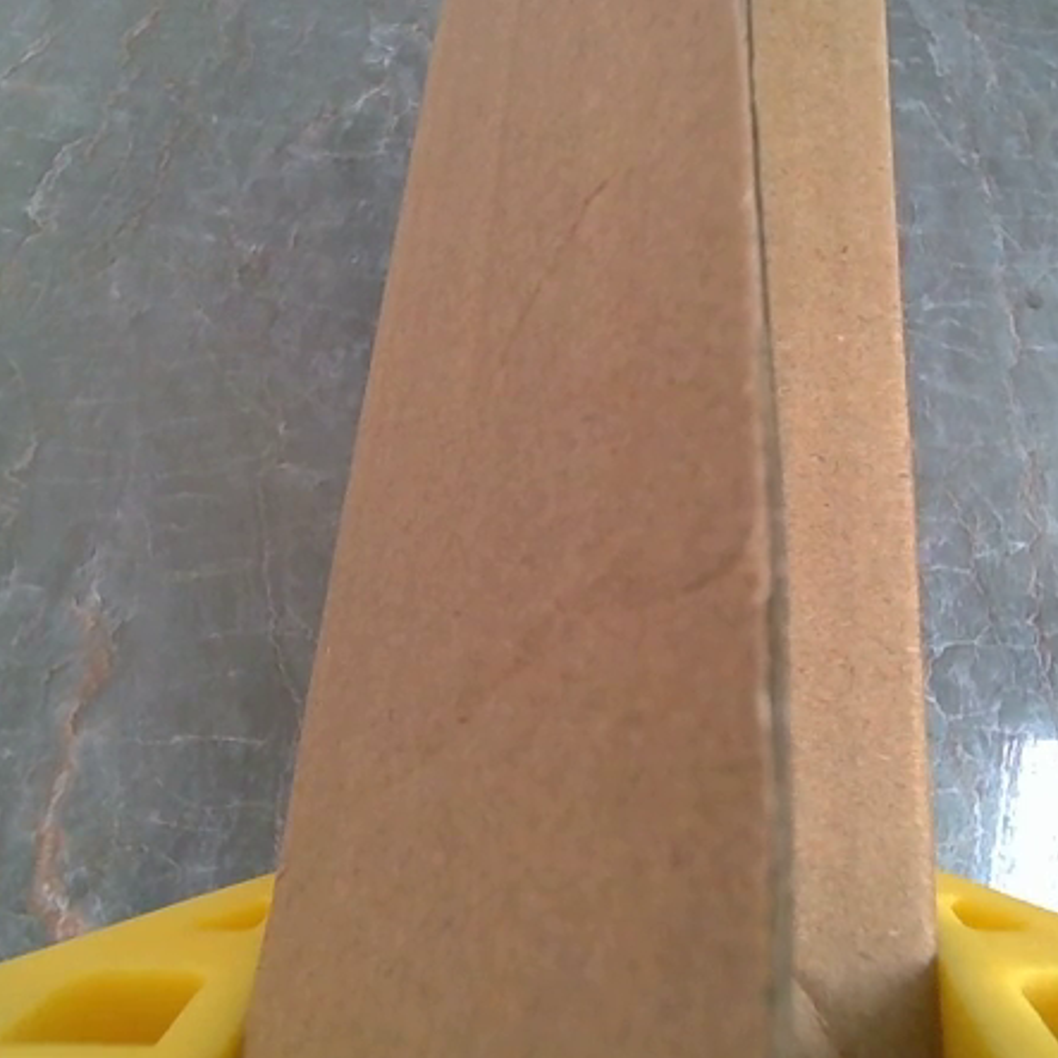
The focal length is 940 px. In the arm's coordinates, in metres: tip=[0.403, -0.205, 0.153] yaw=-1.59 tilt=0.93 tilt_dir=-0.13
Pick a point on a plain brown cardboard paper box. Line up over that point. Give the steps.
Plain brown cardboard paper box: pixel (624, 614)
Spot straight below the gripper: (599, 918)
Error right in the image: about -0.003 m
Error up in the image: about 0.015 m
Image right, in the arm's axes = (cos(yaw), sin(yaw)) = (cos(-1.59), sin(-1.59)) = (-0.019, -1.000)
Image up, in the arm's axes = (-sin(yaw), cos(yaw)) = (1.000, -0.019)
Move = error right * image right + error up * image up = -0.003 * (-0.019, -1.000) + 0.015 * (1.000, -0.019) = (0.015, 0.003) m
New position = tip + move = (0.403, -0.205) + (0.015, 0.003) = (0.418, -0.202) m
Length of the move = sqrt(0.015^2 + 0.003^2) = 0.015 m
Already lined up (within 0.02 m)? 0.015 < 0.02, so yes
